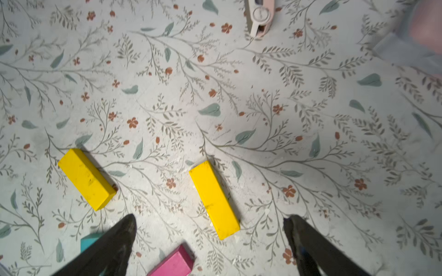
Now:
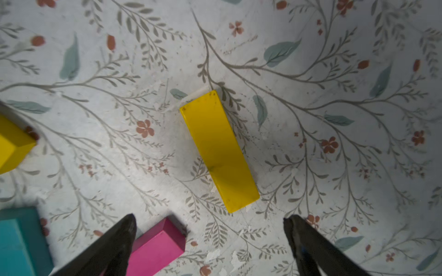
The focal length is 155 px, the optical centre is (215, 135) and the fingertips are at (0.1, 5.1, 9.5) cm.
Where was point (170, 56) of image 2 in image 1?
[185, 143]
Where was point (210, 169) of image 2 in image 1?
[206, 207]
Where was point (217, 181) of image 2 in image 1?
[211, 216]
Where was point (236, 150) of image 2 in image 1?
[220, 194]
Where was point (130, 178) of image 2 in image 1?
[161, 214]
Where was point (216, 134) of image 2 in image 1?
[209, 185]
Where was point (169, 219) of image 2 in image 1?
[182, 245]
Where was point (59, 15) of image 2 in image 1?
[136, 130]
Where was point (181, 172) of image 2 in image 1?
[190, 211]
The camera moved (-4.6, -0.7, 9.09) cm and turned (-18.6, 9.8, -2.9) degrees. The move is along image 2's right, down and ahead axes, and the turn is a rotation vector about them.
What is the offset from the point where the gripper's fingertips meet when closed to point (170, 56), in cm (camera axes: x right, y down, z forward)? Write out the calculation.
Same point in image 1: (185, 143)
Lens distortion: small, but non-square pixels can throw off triangulation
Estimated depth ≈ 11.8 cm
Right of the camera ≈ -3.5 cm
Down from the camera ≈ -5.6 cm
Offset = (right, down, depth) − fingertips = (-3.5, -5.6, 11.8) − (0.1, 5.1, 9.5) = (-3.6, -10.7, 2.3) cm
Between the fingers? no
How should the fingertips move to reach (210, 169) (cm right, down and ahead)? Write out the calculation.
Same point in image 1: (206, 207)
Lens distortion: small
With the camera's turn undone = (206, 207) rotated by (18.6, -9.8, 2.9) degrees = (178, 152)
Parallax in x = 178 − 210 = -32 px
Pixels from centre = 178 − 215 = -37 px
Depth = (focal length × move right − pixels from centre × move ahead) ÷ parallax = (155 × (-4.6) − (-37) × 9.09) ÷ (-32) = (-713 − (-336.33)) ÷ (-32) = -376.67 ÷ (-32) = 11.8 cm
Right of the camera ≈ -0.3 cm
Down from the camera ≈ 2.4 cm
Offset = (right, down, depth) − fingertips = (-0.3, 2.4, 11.8) − (0.1, 5.1, 9.5) = (-0.4, -2.7, 2.3) cm
Between the fingers? no
